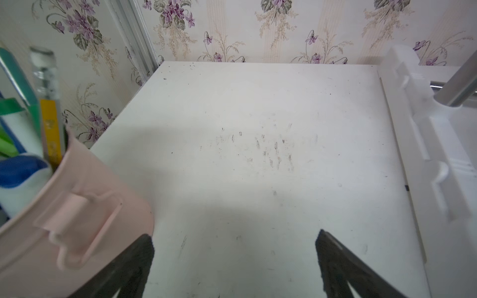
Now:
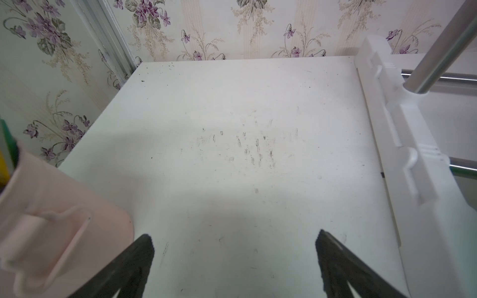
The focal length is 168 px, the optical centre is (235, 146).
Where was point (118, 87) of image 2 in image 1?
[139, 83]
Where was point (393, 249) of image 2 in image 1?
[417, 266]
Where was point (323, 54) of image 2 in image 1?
[345, 62]
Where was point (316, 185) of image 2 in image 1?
[335, 193]
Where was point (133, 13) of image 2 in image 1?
[160, 14]
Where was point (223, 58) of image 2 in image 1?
[243, 61]
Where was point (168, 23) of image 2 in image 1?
[193, 24]
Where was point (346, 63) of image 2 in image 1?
[369, 72]
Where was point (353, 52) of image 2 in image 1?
[376, 61]
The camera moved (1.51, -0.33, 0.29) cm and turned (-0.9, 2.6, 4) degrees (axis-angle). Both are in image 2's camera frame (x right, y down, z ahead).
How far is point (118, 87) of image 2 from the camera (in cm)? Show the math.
In image 1: (139, 83)
Lens distortion: small
With the camera's turn undone = (139, 83) rotated by (0.9, -2.6, -4) degrees = (124, 86)
Disparity in x = 124 - 118 = 6 px, too small to triangulate
Depth ≈ 40.3 cm
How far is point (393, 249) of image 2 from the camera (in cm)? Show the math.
In image 1: (417, 266)
Lens distortion: small, but non-square pixels can throw off triangulation
Depth ≈ 15.0 cm
